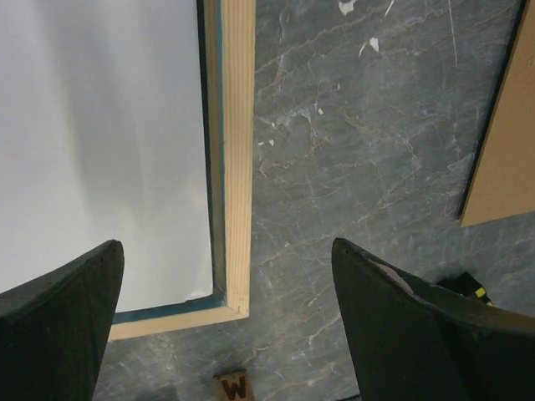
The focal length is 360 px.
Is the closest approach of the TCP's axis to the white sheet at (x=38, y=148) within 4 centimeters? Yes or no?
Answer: no
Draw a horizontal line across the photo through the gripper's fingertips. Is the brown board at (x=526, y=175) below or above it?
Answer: above
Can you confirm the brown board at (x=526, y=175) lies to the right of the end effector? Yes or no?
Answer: yes
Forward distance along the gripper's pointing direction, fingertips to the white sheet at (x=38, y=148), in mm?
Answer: 52 millimeters
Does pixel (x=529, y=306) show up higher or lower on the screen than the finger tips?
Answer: lower
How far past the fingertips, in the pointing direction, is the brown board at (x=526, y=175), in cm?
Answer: 9.1 centimeters
